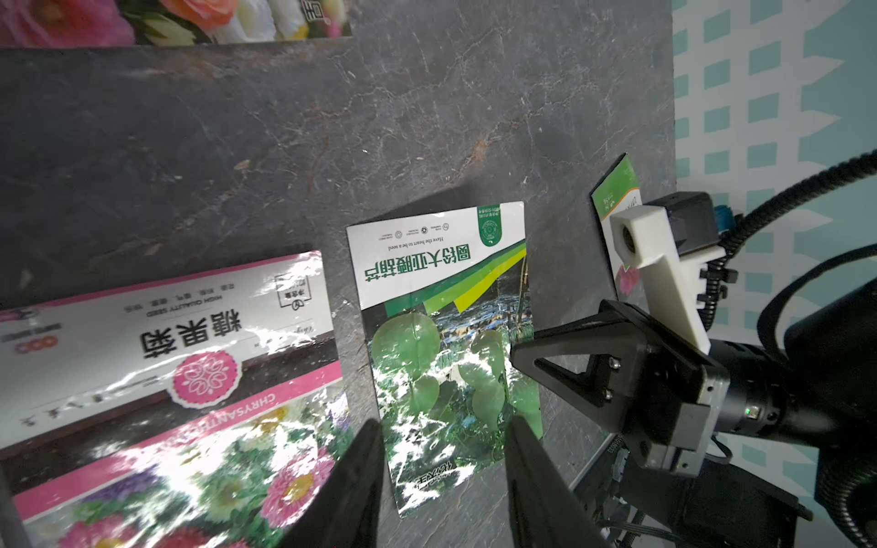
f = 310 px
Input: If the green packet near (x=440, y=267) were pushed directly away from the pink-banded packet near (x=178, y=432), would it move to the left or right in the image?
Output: right
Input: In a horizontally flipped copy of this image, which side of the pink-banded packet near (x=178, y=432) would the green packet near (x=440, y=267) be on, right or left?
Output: left
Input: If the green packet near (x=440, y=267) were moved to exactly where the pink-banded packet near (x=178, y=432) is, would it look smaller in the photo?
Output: no
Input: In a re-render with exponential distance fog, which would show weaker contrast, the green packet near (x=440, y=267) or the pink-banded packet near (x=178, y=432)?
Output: the green packet
